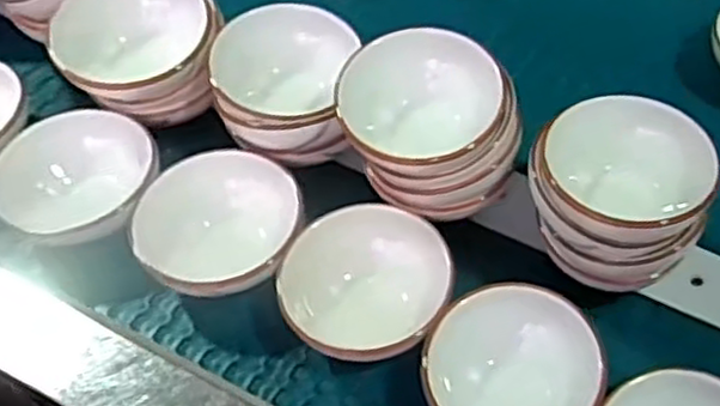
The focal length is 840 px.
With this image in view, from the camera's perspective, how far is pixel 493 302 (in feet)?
1.75

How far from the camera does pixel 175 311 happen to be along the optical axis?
605mm

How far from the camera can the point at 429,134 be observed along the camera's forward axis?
0.59 m

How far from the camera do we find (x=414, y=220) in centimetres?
56.0

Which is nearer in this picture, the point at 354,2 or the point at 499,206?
the point at 499,206

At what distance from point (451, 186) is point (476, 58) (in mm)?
90

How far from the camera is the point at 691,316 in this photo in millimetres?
548

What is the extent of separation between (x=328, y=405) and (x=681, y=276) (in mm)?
258

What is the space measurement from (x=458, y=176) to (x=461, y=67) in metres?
0.08

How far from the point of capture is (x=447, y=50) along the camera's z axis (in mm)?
559

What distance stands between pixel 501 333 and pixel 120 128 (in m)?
0.31

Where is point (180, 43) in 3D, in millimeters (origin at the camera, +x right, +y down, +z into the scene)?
(-134, -122, 673)

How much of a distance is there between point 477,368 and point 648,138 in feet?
0.60

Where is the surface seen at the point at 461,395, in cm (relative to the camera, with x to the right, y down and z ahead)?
(6.6, 12.3, 53.7)

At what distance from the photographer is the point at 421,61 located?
0.56 m

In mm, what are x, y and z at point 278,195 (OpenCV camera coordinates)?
(-55, -5, 607)

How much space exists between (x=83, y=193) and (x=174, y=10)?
15.0cm

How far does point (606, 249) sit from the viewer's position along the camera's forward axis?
1.621ft

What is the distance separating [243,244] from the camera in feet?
2.02
